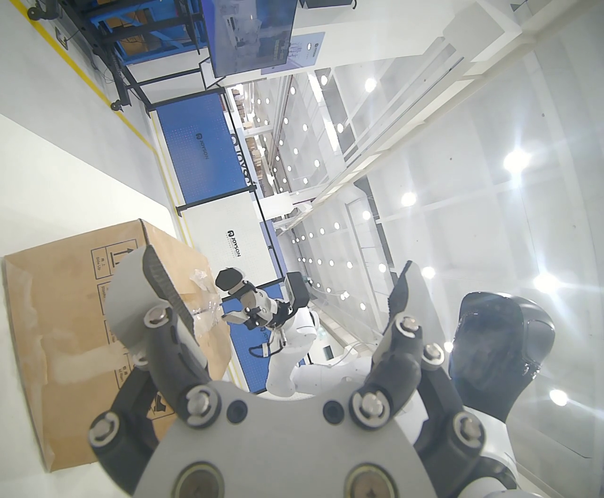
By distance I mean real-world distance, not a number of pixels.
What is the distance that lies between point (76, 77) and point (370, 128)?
181.68 inches

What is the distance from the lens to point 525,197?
3.168 meters

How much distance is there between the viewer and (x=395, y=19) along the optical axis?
2.574 m

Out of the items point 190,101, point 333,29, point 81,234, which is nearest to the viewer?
point 81,234

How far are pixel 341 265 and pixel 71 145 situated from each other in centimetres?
646.4

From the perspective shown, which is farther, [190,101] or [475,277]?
[475,277]

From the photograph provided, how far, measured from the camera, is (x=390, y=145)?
4.479m

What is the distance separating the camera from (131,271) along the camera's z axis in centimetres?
8.9

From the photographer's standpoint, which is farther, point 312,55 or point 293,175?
point 293,175

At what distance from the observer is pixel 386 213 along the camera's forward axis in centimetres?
516.6

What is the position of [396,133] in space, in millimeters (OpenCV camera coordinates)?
(2011, -2223, 4112)

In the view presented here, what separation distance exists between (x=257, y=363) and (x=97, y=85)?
3428mm

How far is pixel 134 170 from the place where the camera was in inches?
83.75

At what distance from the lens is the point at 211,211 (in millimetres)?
3075

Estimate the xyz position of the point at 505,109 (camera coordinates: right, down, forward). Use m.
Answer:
(3.262, -2.163, 3.096)

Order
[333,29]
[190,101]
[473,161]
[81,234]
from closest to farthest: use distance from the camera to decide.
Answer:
[81,234]
[333,29]
[190,101]
[473,161]

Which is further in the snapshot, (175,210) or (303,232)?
(303,232)

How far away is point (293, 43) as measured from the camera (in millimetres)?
2619

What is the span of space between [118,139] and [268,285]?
2.297 meters

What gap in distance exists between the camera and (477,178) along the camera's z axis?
360.3 centimetres

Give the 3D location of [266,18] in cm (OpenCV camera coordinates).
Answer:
(-18.8, -200.8, 180.8)

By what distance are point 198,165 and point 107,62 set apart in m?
1.369

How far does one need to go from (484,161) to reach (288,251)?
17.092 feet
